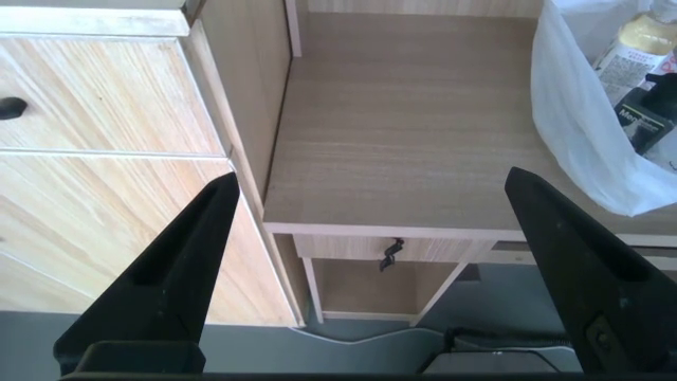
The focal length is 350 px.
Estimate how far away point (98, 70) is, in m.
0.262
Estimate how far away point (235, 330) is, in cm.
104.6
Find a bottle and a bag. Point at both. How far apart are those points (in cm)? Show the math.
Bottle: pixel (645, 42), depth ≈ 43.0 cm
Bag: pixel (630, 185), depth ≈ 38.7 cm
Difference in the image plane ≈ 18.8 cm
Depth difference = 43.0 − 38.7 = 4.3 cm
Total distance = √(difference in the image plane² + depth difference²) = √(18.8² + 4.3²) = 19.3 cm
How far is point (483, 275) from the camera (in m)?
1.158
